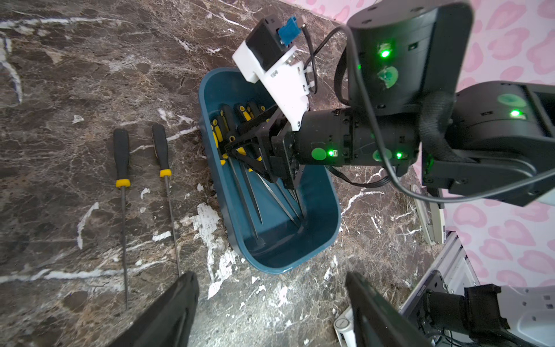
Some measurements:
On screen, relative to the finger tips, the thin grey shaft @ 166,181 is higher.
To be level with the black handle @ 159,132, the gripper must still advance 7 inches.
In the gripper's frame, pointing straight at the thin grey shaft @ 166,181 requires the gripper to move down.
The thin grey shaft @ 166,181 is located 8 inches from the end effector's fingertips.
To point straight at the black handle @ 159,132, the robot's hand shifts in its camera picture up.
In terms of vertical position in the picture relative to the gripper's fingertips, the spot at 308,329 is further down.
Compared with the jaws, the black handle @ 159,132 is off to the left.
